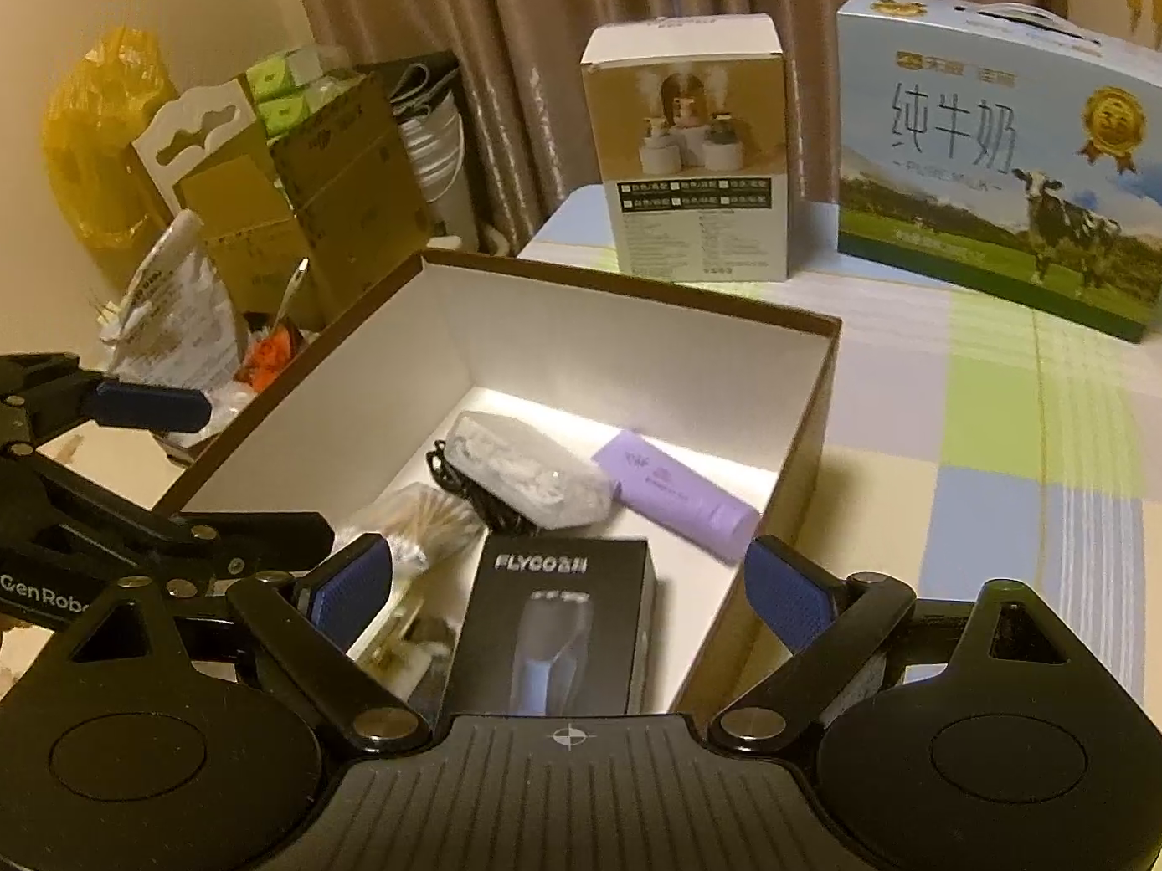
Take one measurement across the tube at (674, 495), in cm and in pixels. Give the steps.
Physical size: about 3.2 cm
Edge pixels: (657, 523), (691, 469)
Apparent size = sqrt((691 - 657)^2 + (523 - 469)^2) = 64 px
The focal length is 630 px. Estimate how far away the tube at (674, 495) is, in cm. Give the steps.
Depth = focal length * physical size / apparent size = 630 * 3.2 / 64 = 31.5 cm
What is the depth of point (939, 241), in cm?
39.2
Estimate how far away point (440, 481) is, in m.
0.350
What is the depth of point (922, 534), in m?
0.282
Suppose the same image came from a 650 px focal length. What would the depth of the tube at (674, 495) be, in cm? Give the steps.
Depth = focal length * physical size / apparent size = 650 * 3.2 / 64 = 32.5 cm
